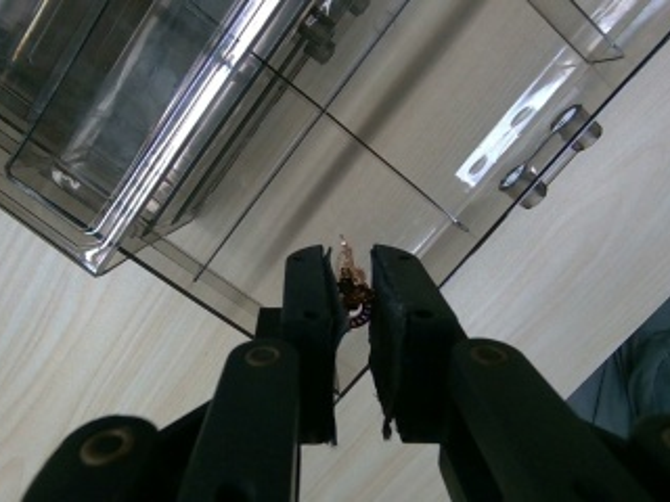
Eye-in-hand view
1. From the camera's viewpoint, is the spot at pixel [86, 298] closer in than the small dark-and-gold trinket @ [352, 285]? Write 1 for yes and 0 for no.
0
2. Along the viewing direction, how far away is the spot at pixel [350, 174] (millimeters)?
The spot at pixel [350, 174] sits about 231 mm away.
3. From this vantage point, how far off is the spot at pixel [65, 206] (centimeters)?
The spot at pixel [65, 206] sits about 13.2 cm away.
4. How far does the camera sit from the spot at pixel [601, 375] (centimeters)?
Somewhere near 34.2 cm.
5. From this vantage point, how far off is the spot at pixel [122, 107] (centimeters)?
Around 12.9 cm.
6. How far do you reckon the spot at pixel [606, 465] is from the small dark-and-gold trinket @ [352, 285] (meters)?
Straight line: 0.068 m.
